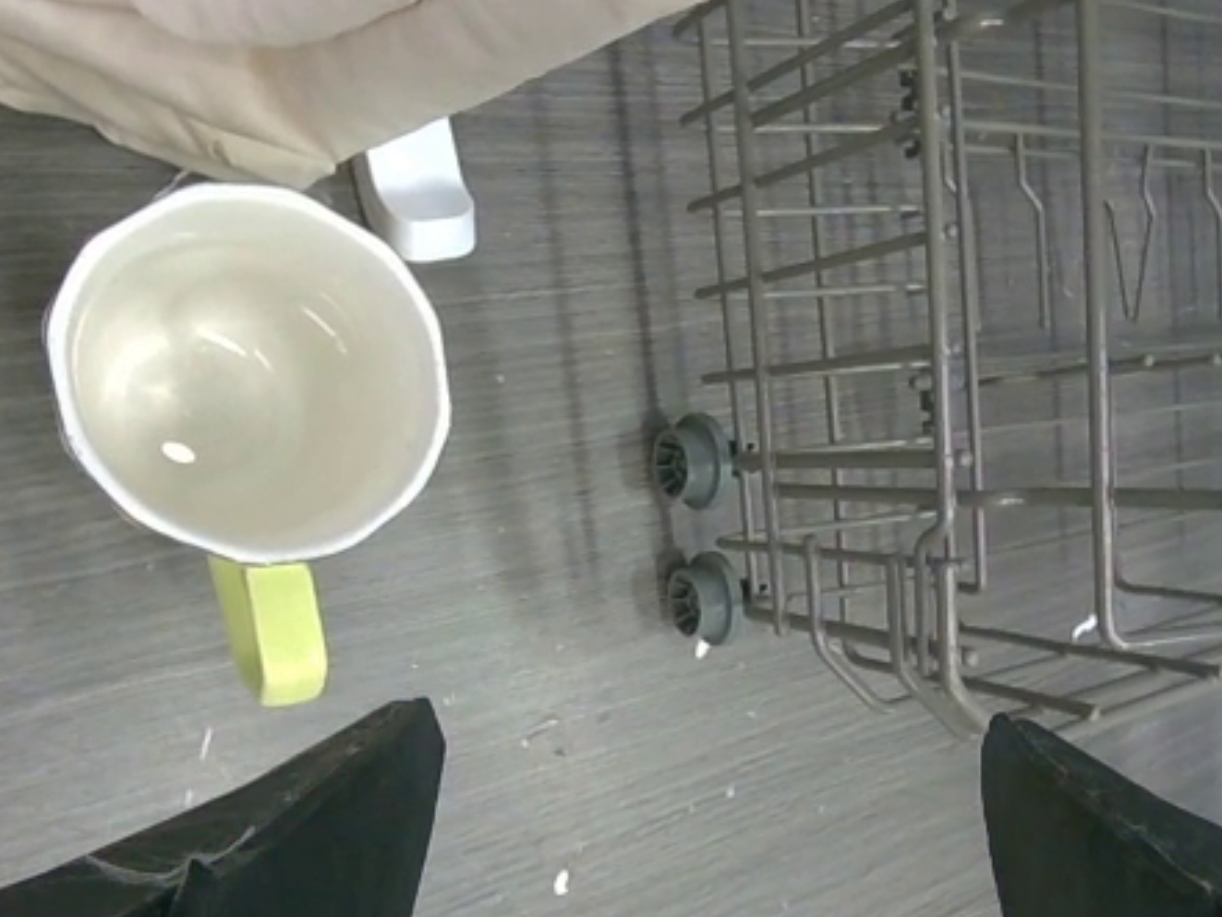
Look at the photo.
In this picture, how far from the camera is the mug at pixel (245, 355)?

It's about 32.0 cm away.

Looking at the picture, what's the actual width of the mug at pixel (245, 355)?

8.0 cm

